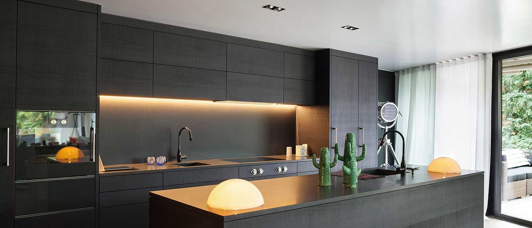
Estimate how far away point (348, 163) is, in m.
2.643
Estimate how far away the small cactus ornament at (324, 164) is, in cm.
260.0
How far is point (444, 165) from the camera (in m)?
3.549
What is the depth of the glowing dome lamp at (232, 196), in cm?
192.8
